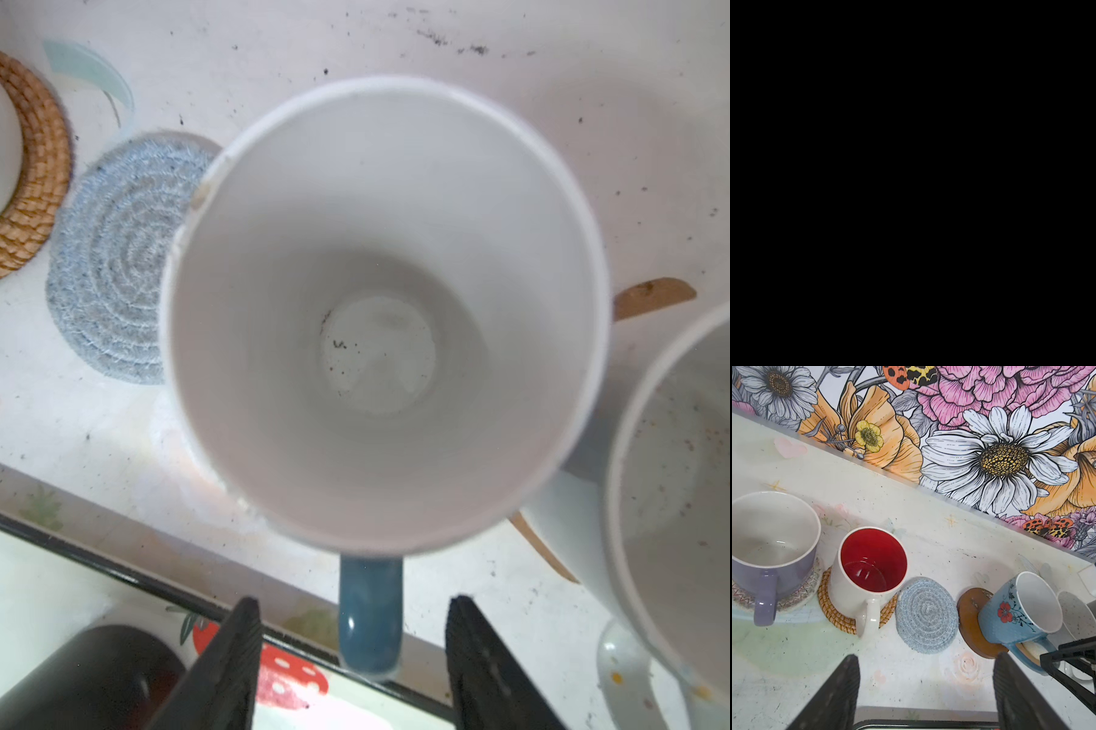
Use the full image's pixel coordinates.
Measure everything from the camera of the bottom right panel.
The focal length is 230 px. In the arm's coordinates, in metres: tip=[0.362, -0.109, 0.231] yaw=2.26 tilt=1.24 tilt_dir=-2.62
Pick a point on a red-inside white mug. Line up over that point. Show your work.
Red-inside white mug: at (871, 565)
Going straight down, the gripper lands at: (829, 725)
Offset right in the image ≈ 0.009 m
Offset up in the image ≈ 0.173 m
Image right, in the arm's axes = (cos(yaw), sin(yaw)) = (cos(2.26), sin(2.26)) = (-0.636, 0.772)
Image up, in the arm's axes = (-sin(yaw), cos(yaw)) = (-0.772, -0.636)
Move = offset right × image right + offset up × image up = 0.009 × (-0.636, 0.772) + 0.173 × (-0.772, -0.636) = (-0.139, -0.103) m
Goal = tip + move = (0.362, -0.109) + (-0.139, -0.103) = (0.223, -0.212) m
Distance to move = √((-0.139)² + (-0.103)²) = 0.173 m
Lined up before the move (within 0.02 m)? 0.173 ≥ 0.02, so no
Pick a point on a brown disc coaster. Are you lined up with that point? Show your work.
Brown disc coaster: at (971, 619)
Going straight down, the gripper lands at: (829, 725)
Offset right in the image ≈ 0.185 m
Offset up in the image ≈ 0.134 m
Image right, in the arm's axes = (cos(yaw), sin(yaw)) = (cos(2.26), sin(2.26)) = (-0.636, 0.772)
Image up, in the arm's axes = (-sin(yaw), cos(yaw)) = (-0.772, -0.636)
Move = offset right × image right + offset up × image up = 0.185 × (-0.636, 0.772) + 0.134 × (-0.772, -0.636) = (-0.221, 0.058) m
Goal = tip + move = (0.362, -0.109) + (-0.221, 0.058) = (0.141, -0.051) m
Distance to move = √((-0.221)² + 0.058²) = 0.228 m
Lined up (within 0.02 m)? 0.228 ≥ 0.02, so no
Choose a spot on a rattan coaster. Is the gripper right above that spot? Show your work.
Rattan coaster: at (834, 619)
Going straight down, the gripper lands at: (829, 725)
Offset right in the image ≈ -0.022 m (as if seen from straight overhead; perspective puts the point's pixel right of the landing spot)
Offset up in the image ≈ 0.098 m
Image right, in the arm's axes = (cos(yaw), sin(yaw)) = (cos(2.26), sin(2.26)) = (-0.636, 0.772)
Image up, in the arm's axes = (-sin(yaw), cos(yaw)) = (-0.772, -0.636)
Move = offset right × image right + offset up × image up = -0.022 × (-0.636, 0.772) + 0.098 × (-0.772, -0.636) = (-0.062, -0.079) m
Goal = tip + move = (0.362, -0.109) + (-0.062, -0.079) = (0.300, -0.188) m
Distance to move = √((-0.062)² + (-0.079)²) = 0.100 m
Lined up (within 0.02 m)? 0.100 ≥ 0.02, so no
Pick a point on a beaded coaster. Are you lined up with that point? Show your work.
Beaded coaster: at (741, 601)
Going straight down, the gripper lands at: (829, 725)
Offset right in the image ≈ -0.123 m
Offset up in the image ≈ 0.099 m
Image right, in the arm's axes = (cos(yaw), sin(yaw)) = (cos(2.26), sin(2.26)) = (-0.636, 0.772)
Image up, in the arm's axes = (-sin(yaw), cos(yaw)) = (-0.772, -0.636)
Move = offset right × image right + offset up × image up = -0.123 × (-0.636, 0.772) + 0.099 × (-0.772, -0.636) = (0.002, -0.158) m
Goal = tip + move = (0.362, -0.109) + (0.002, -0.158) = (0.364, -0.267) m
Distance to move = √(0.002² + (-0.158)²) = 0.158 m
Lined up (within 0.02 m)? 0.158 ≥ 0.02, so no
